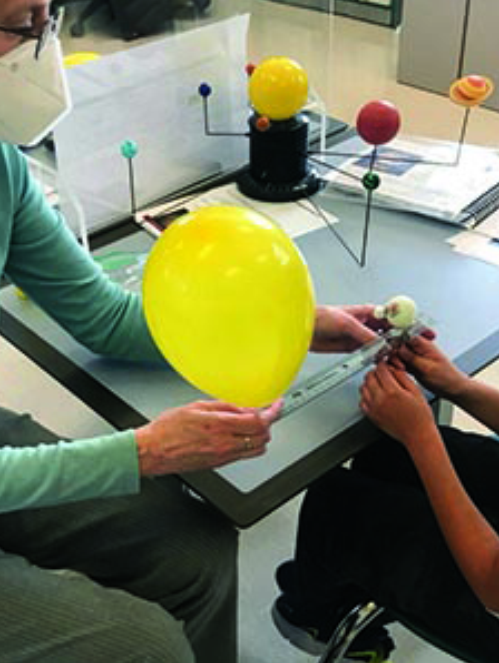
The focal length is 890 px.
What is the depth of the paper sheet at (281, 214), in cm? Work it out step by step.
Endpoints: (135, 217), (338, 219)
Physical size ≈ 35.0 cm
Apparent size = √((338 - 135)² + (219 - 217)²) = 203 px
Distance from the camera = focal length × physical size / apparent size = 890 × 35.0 / 203 = 153.4 cm
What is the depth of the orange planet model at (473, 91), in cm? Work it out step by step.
Endpoints: (449, 89), (493, 89)
Physical size ≈ 7.6 cm
Apparent size = 493 - 449 = 44 px
Distance from the camera = focal length × physical size / apparent size = 890 × 7.6 / 44 = 153.7 cm
